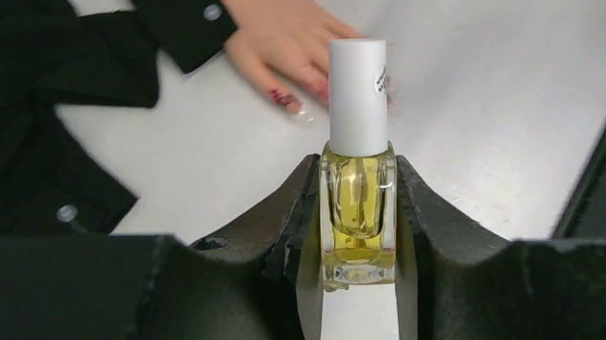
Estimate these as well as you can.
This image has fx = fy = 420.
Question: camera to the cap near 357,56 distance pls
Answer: 110 millimetres

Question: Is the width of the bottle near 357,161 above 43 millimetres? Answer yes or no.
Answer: no

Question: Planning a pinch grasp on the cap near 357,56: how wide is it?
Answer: 16 millimetres

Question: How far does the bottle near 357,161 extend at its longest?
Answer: 66 millimetres

